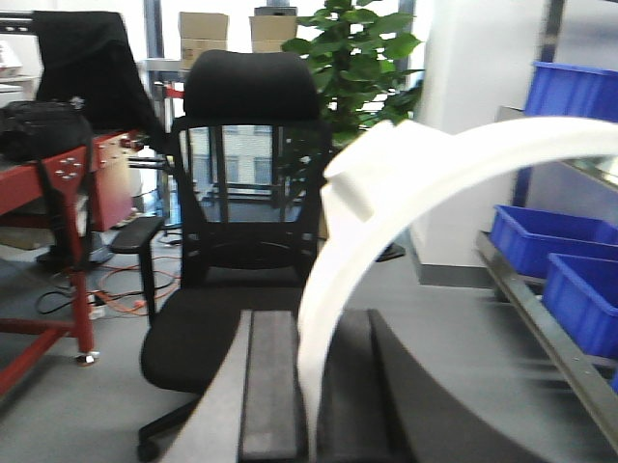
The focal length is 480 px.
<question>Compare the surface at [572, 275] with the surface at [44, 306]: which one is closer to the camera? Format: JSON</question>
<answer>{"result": "surface at [572, 275]"}</answer>
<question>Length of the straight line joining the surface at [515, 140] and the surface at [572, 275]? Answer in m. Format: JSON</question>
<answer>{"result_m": 1.49}</answer>
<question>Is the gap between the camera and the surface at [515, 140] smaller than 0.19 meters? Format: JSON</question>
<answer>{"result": true}</answer>
